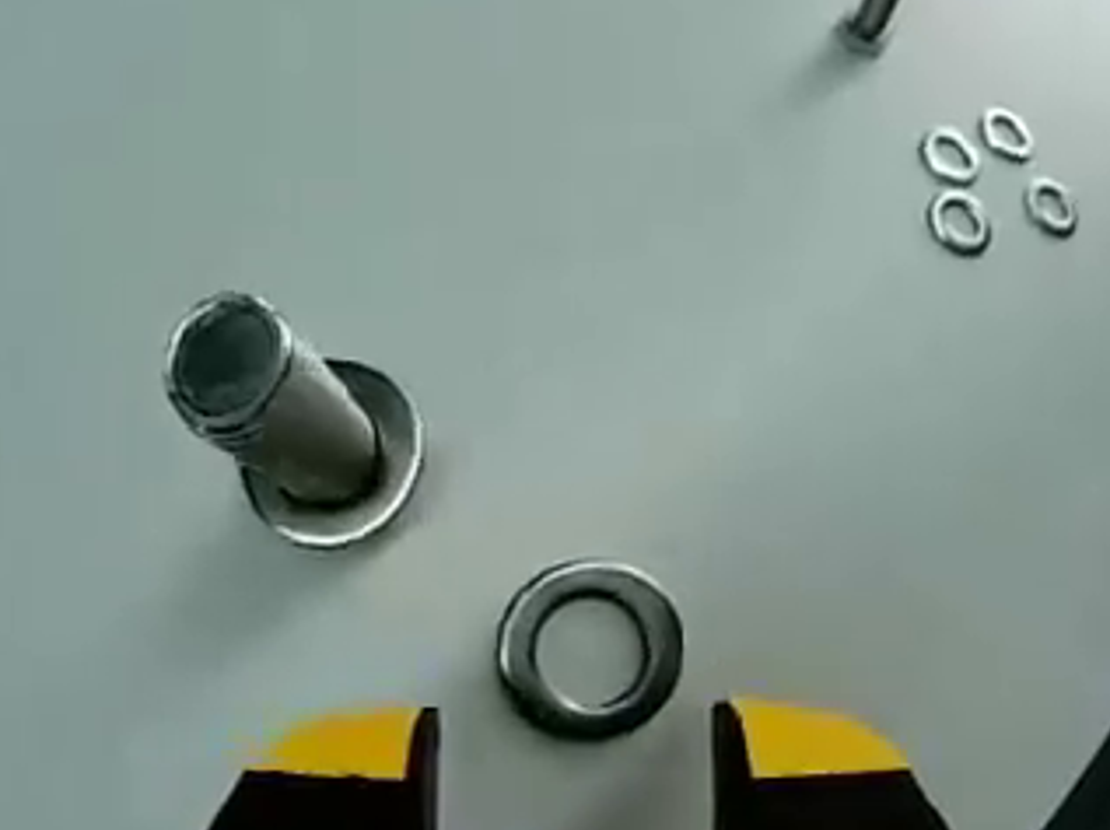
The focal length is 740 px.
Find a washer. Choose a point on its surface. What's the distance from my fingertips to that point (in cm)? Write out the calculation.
Where the fingertips would meet: pixel (551, 667), depth: about 12.4 cm
Washer: pixel (597, 579), depth: about 14.4 cm
Forward = object depth - fingertip depth = 14.4 - 12.4 = 2.0 cm
Right of the fingertips: about 0.9 cm
Down from the fingertips: about -1.1 cm
Total distance = sqrt(forward^2 + right^2 + down^2) = sqrt(2.0^2 + 0.9^2 + (-1.1)^2) = 2.5 cm
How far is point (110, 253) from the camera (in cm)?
16.3
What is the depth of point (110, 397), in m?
0.152
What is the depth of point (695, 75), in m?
0.187
